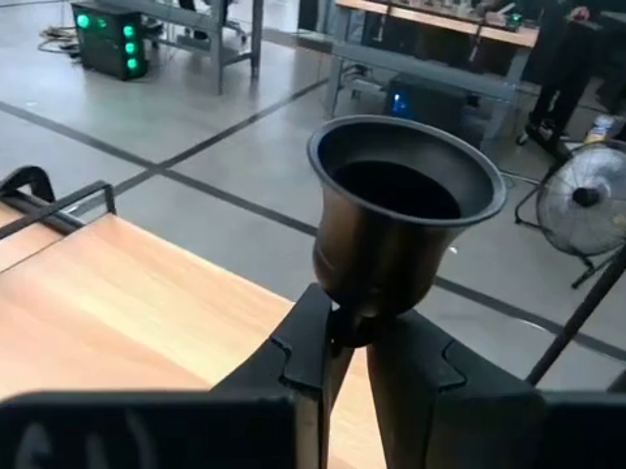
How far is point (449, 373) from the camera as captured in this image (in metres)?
0.064

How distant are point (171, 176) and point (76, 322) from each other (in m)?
2.161

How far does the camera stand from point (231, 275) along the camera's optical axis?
33.2 cm

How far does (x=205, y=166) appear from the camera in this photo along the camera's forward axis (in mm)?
2455

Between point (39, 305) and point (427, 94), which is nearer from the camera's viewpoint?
point (39, 305)

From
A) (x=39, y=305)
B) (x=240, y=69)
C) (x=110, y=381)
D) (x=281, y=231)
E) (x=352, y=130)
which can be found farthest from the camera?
(x=240, y=69)

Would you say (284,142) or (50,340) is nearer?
(50,340)

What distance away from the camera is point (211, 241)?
6.330 ft

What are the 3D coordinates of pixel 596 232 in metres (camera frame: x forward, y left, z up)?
(1.988, -1.338, 0.010)

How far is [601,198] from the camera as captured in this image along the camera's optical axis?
1954 millimetres

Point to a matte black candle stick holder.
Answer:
(403, 214)

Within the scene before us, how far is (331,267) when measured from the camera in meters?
0.081

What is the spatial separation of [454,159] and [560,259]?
2412 millimetres

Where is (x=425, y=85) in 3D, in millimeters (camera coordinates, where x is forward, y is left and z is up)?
(2613, -698, 926)

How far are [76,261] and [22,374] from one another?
101 mm

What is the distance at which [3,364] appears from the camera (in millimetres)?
249

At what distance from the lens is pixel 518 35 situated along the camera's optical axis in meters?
2.370

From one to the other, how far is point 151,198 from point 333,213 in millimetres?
2226
